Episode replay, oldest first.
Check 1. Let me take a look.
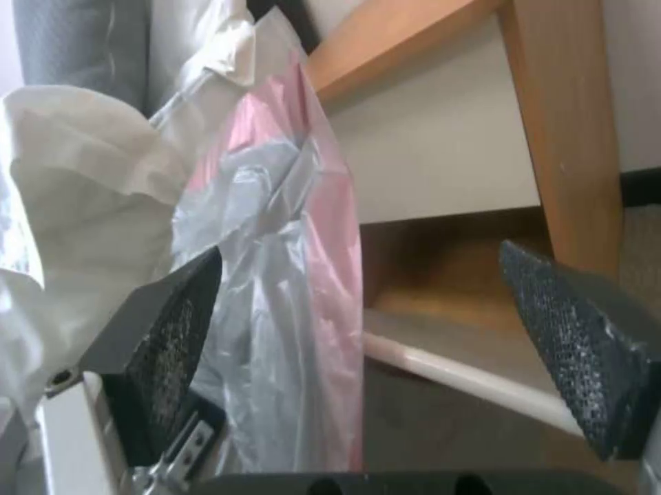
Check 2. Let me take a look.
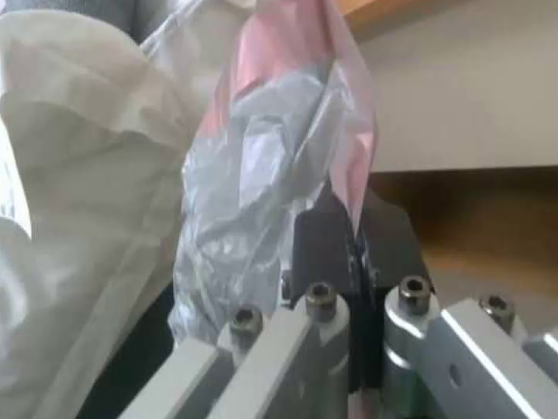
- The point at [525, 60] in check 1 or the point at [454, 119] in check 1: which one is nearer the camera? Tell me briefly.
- Closer: the point at [525, 60] in check 1
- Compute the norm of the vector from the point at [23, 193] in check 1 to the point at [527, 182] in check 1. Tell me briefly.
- Roughly 47.4 cm in a straight line.
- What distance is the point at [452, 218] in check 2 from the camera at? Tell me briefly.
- About 64.8 cm from the camera.
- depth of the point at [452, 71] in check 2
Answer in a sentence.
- The depth is 33.1 cm.
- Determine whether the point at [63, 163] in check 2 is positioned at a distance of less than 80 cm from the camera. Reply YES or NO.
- YES.
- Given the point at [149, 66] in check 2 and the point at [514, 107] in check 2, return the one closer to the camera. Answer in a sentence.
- Pretty sure it's the point at [514, 107] in check 2.
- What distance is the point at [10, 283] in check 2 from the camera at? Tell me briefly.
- Around 32.0 cm.
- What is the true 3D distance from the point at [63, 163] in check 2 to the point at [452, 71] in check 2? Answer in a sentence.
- I'd say 38.5 cm.
